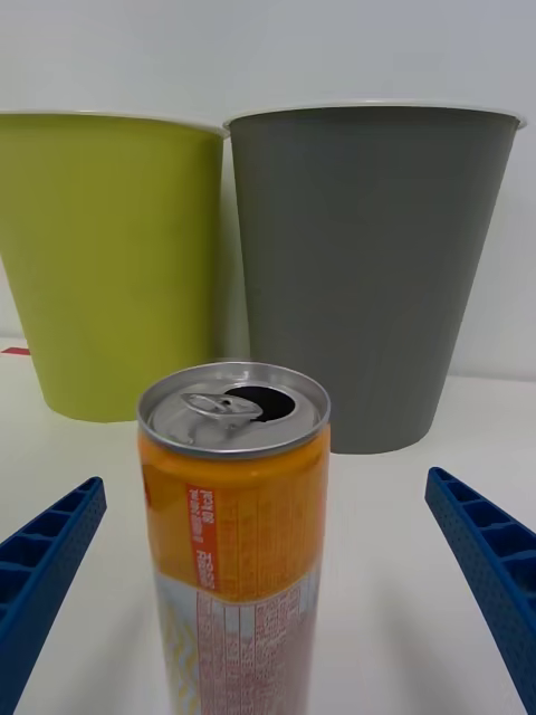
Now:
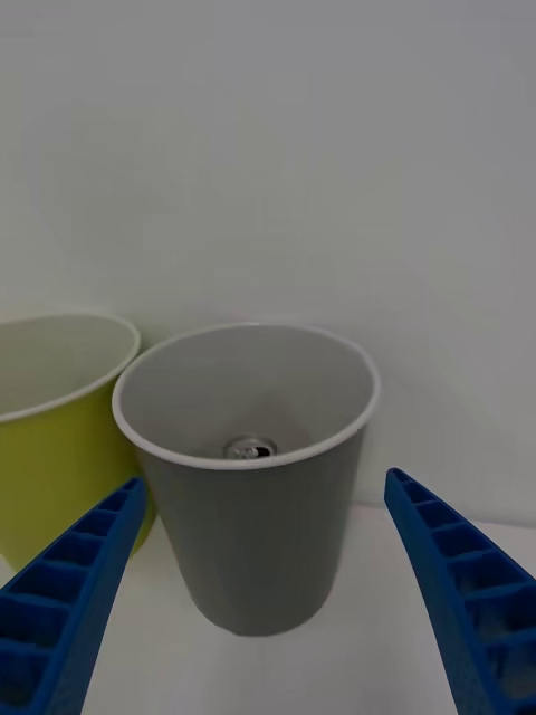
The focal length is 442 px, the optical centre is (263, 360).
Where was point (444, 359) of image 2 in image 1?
out of view
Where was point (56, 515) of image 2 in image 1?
[124, 295]
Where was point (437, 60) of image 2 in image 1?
out of view
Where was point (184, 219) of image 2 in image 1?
[280, 11]
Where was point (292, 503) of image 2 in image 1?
[445, 198]
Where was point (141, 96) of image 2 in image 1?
out of view
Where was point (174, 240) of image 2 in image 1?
[266, 37]
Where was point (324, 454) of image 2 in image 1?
[493, 120]
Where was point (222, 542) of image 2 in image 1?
[351, 270]
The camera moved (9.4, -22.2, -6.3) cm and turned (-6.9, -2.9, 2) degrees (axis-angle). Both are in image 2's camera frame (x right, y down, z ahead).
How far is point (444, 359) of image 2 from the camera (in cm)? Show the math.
Match in image 1: out of view, so can't triangulate
Depth by eye ~ 41.2 cm
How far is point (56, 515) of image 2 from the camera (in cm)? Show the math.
Match in image 1: (124, 295)
Lens distortion: small
Corrected for the turn = (124, 295) rotated by (6.9, 2.9, -2) degrees = (142, 245)
Disparity in y = 245 - 515 = -270 px
Pixels from centre = 245 - 360 = -115 px
Depth = (focal length * move down - pixels from centre * move ahead) / disparity = (442 * (-22.2) - (-115) * (-6.3)) / (-270) = (-9812.4 - 724.5) / (-270) = -10536.9 / (-270) = 39.0 cm
